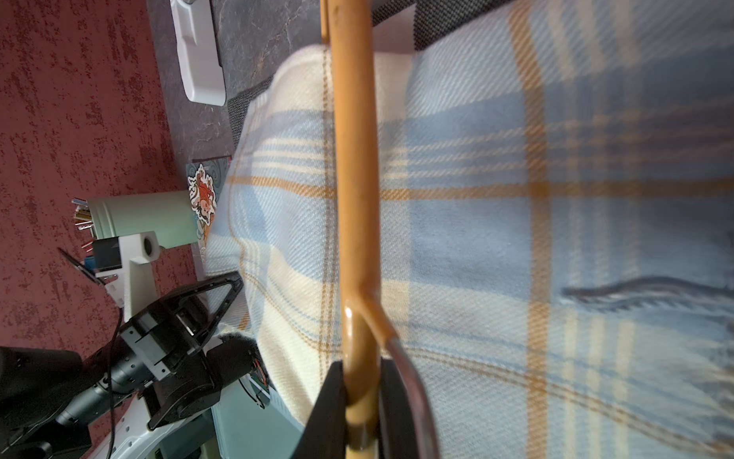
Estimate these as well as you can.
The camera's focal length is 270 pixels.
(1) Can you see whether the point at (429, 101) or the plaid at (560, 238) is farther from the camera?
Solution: The point at (429, 101)
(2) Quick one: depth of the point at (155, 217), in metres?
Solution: About 0.472 m
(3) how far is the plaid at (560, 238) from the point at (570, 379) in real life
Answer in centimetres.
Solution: About 5.8 cm
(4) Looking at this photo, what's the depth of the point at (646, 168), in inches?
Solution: About 3.7 in
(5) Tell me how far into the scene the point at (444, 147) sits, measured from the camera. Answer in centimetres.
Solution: About 13.1 cm
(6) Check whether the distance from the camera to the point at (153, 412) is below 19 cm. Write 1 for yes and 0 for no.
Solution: 0
